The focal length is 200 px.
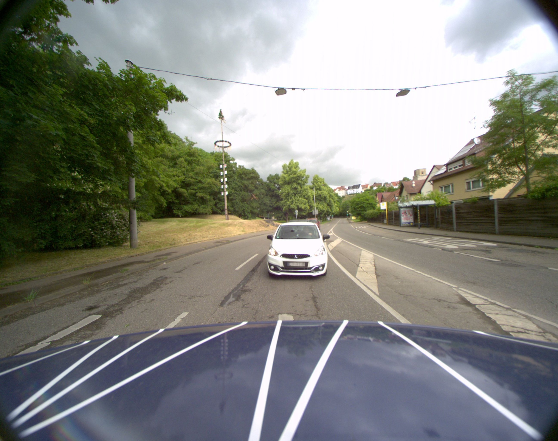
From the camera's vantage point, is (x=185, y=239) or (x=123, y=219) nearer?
(x=123, y=219)

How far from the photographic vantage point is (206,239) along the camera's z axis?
50.8 feet

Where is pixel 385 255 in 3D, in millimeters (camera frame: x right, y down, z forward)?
(4528, 1424, 8446)

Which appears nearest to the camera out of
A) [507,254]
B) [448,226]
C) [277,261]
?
[277,261]

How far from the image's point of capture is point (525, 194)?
985cm

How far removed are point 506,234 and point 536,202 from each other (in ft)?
7.33

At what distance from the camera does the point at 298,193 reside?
44844mm

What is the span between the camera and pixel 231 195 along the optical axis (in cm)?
4752

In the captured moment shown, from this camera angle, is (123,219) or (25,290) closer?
(25,290)

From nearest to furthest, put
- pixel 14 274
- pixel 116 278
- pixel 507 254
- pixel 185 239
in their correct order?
pixel 116 278, pixel 14 274, pixel 507 254, pixel 185 239

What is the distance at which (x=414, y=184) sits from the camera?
4799cm

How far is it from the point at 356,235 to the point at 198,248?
43.7ft

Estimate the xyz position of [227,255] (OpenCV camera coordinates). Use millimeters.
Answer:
(-2594, 1615, 9732)

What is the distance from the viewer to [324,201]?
195 feet

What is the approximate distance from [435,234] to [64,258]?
21155 mm

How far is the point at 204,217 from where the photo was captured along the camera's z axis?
40.9 m

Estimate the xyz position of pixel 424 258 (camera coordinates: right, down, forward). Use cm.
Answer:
(567, 141, 771)

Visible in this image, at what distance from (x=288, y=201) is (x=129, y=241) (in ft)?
121

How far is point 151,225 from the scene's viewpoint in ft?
66.7

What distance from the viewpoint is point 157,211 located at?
37.0 meters

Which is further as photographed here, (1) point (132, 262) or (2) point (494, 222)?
(2) point (494, 222)

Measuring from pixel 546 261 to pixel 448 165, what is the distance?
91.8ft

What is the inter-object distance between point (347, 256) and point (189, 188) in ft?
116
